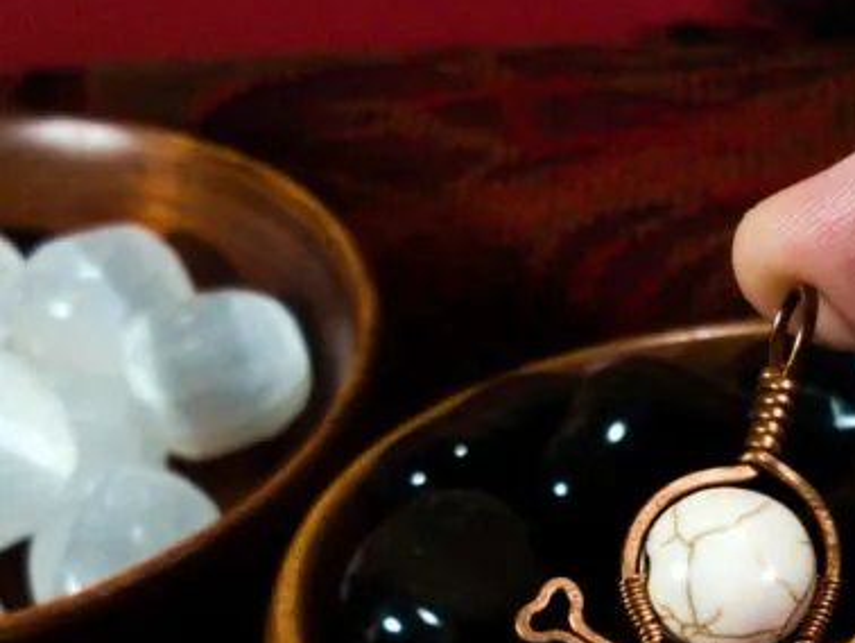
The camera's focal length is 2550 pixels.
Would the white tumbled stone located at (220, 370) make it through a 1.2 inches-wide passage?
(a) Yes
(b) No

a

